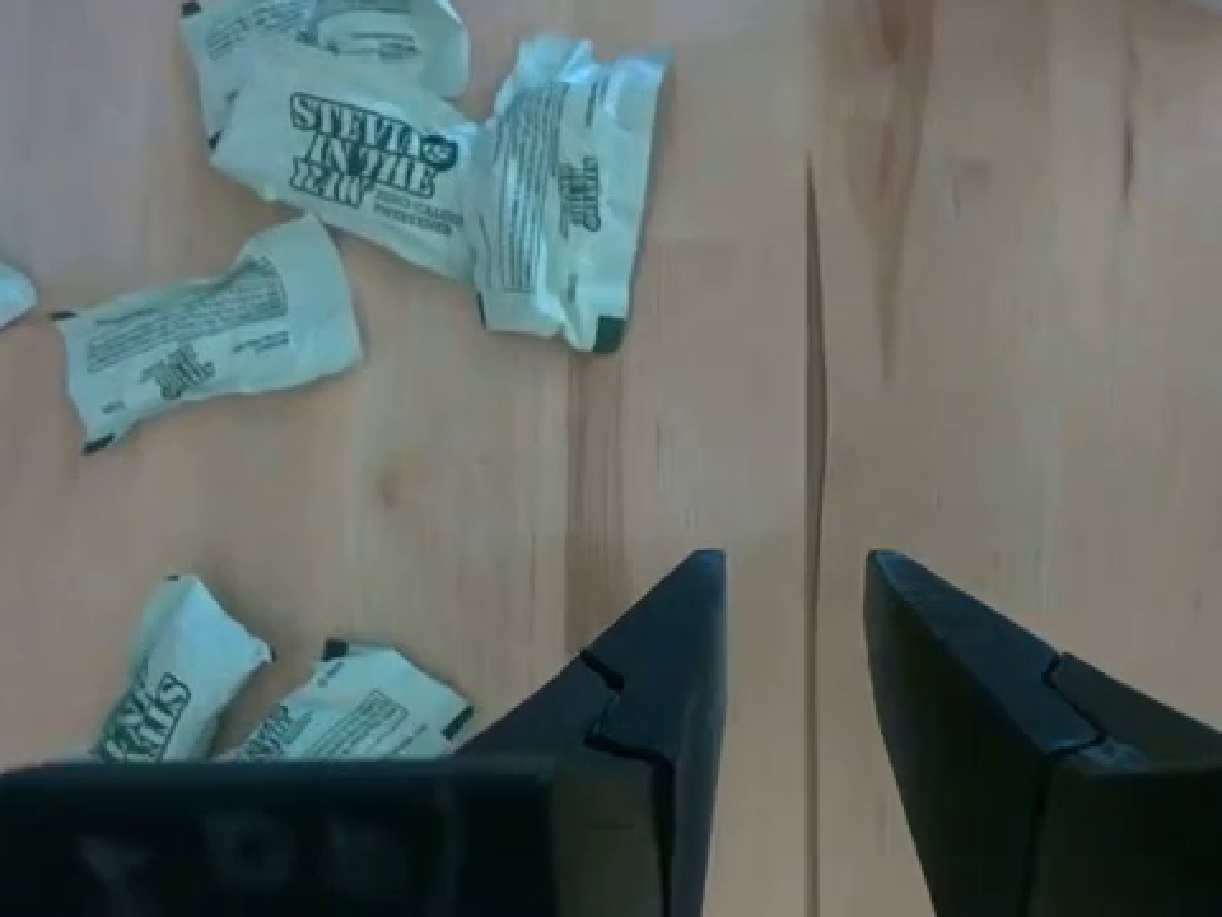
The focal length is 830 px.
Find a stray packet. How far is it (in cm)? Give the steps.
Location: (243, 332)
Opposite edges: (66, 379), (349, 285)
Apparent span = √((349 - 66)² + (379 - 285)²) = 298 px
Actual span ≈ 5.8 cm
Depth = focal length × actual span / apparent span = 830 × 5.8 / 298 = 16.2 cm
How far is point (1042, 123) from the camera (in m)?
0.145
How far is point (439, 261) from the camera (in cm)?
15.2
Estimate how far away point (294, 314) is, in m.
0.154
